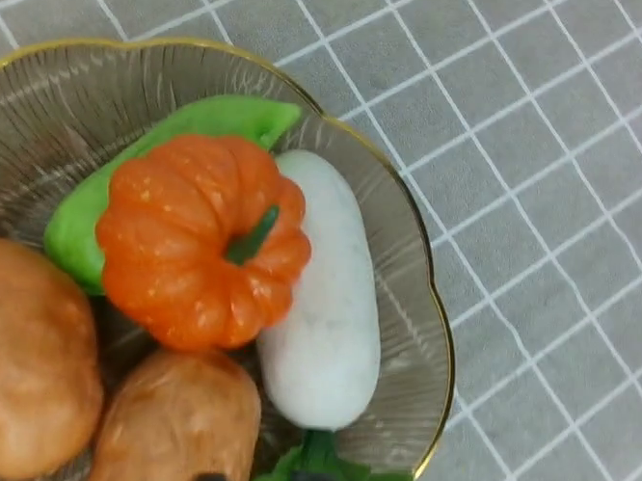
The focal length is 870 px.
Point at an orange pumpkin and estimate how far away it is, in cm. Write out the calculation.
Position in the image: (199, 283)
Edge pixels: (189, 135), (217, 347)
Apparent span = sqrt((217 - 189)^2 + (347 - 135)^2) = 214 px
Physical span ≈ 7.4 cm
Depth = focal length * physical span / apparent span = 870 * 7.4 / 214 = 30.1 cm
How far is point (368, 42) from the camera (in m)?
0.445
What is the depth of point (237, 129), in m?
0.365
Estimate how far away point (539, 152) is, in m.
0.467
